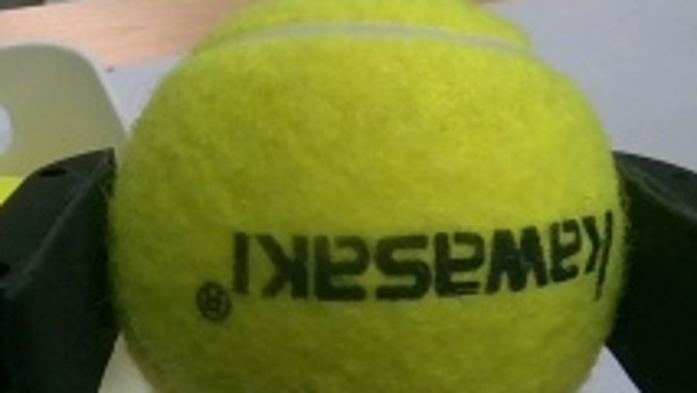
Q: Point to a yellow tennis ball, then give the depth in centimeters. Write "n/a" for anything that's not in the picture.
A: (368, 247), 6.2 cm
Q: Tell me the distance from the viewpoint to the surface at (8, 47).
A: 23.5 cm
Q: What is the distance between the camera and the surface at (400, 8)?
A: 7.5 cm
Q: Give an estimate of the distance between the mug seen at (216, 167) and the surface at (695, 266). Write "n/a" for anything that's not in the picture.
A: n/a
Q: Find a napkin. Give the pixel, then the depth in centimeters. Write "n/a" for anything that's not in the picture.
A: n/a
